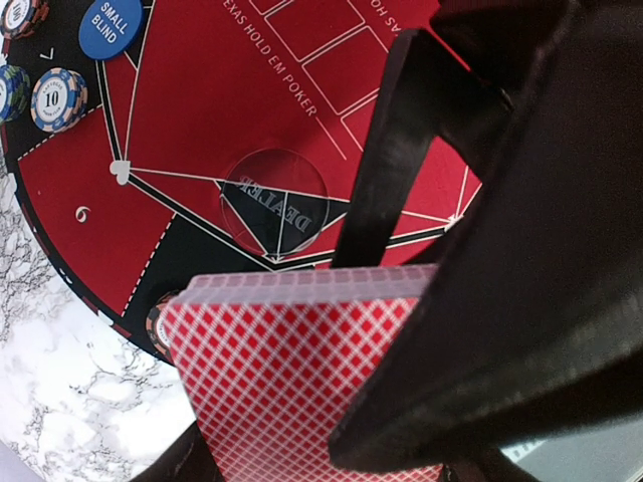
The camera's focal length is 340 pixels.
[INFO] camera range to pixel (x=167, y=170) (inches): 7
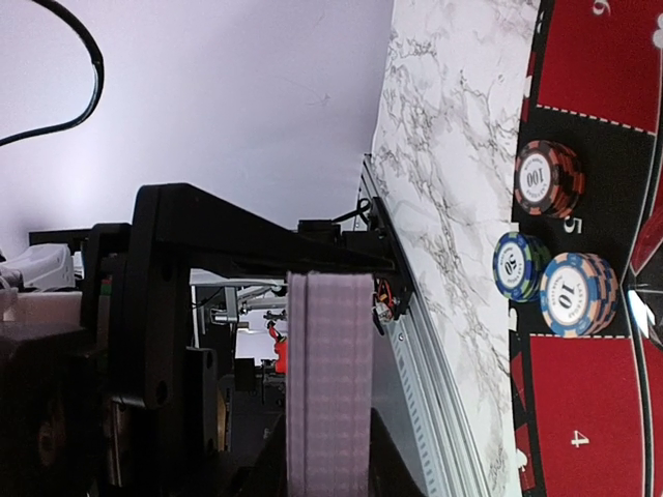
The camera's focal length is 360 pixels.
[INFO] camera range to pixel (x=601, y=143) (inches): 5
